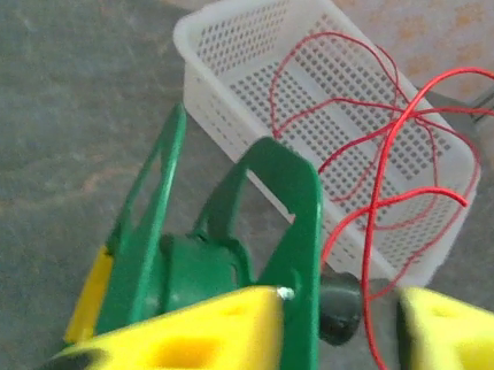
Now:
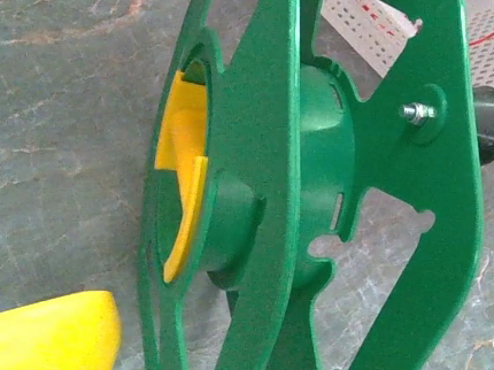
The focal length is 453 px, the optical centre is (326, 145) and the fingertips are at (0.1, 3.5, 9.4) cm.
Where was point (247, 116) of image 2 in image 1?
[120, 295]
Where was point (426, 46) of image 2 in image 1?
[295, 237]
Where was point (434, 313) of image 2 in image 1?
out of view
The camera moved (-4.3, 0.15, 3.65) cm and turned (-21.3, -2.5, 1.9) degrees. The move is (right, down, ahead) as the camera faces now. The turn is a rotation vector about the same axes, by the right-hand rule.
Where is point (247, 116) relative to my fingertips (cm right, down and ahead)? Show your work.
Match in image 1: (120, 295)
Lens distortion: small
Without the rotation = (120, 295) rotated by (21.3, 2.5, -1.9) degrees = (155, 126)
Disparity in x = 155 - 247 = -92 px
Pixels from centre = 155 - 326 = -171 px
Depth = (focal length * move right - pixels from centre * move ahead) / disparity = (453 * (-4.3) - (-171) * 3.65) / (-92) = (-1947.9 - (-624.15)) / (-92) = -1323.75 / (-92) = 14.4 cm
Right of the camera = (x - centre x) * depth / focal length = (247 - 326) * 14.4 / 453 = -2.5 cm
Down from the camera = (y - centre y) * depth / focal length = (116 - 145) * 14.4 / 453 = -0.9 cm
Offset = (right, down, depth) - fingertips = (-2.5, -0.9, 14.4) - (0.1, 3.5, 9.4) = (-2.6, -4.4, 5.0) cm
Would the fingertips close on that exact spot? no
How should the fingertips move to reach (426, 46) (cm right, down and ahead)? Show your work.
Match in image 1: (295, 237)
Lens distortion: small
Without the rotation = (295, 237) rotated by (21.3, 2.5, -1.9) degrees = (315, 67)
Disparity in x = 315 - 426 = -111 px
Pixels from centre = 315 - 326 = -11 px
Depth = (focal length * move right - pixels from centre * move ahead) / disparity = (453 * (-4.3) - (-11) * 3.65) / (-111) = (-1947.9 - (-40.15)) / (-111) = -1907.75 / (-111) = 17.2 cm
Right of the camera = (x - centre x) * depth / focal length = (426 - 326) * 17.2 / 453 = 3.8 cm
Down from the camera = (y - centre y) * depth / focal length = (46 - 145) * 17.2 / 453 = -3.8 cm
Offset = (right, down, depth) - fingertips = (3.8, -3.8, 17.2) - (0.1, 3.5, 9.4) = (3.7, -7.3, 7.8) cm
Would the fingertips close on that exact spot? no
